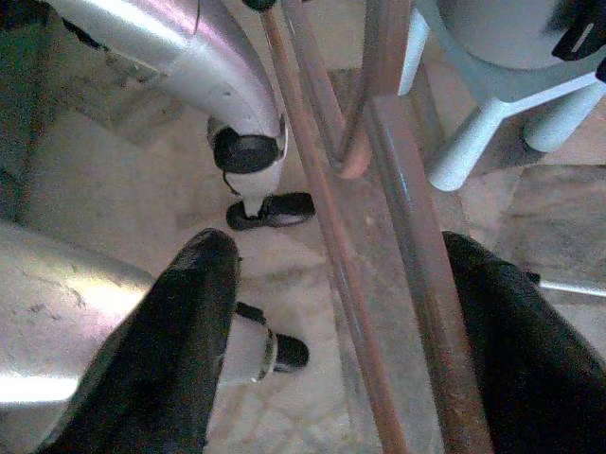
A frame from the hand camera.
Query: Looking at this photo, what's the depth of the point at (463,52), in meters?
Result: It's 0.574 m away.
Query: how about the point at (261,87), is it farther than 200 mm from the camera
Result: Yes
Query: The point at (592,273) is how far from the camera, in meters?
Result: I'd estimate 0.748 m.
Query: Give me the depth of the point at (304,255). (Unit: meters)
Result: It's about 0.771 m away.
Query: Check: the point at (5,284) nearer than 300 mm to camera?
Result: Yes
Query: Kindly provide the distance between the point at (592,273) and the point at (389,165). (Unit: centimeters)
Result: ~87.0 cm
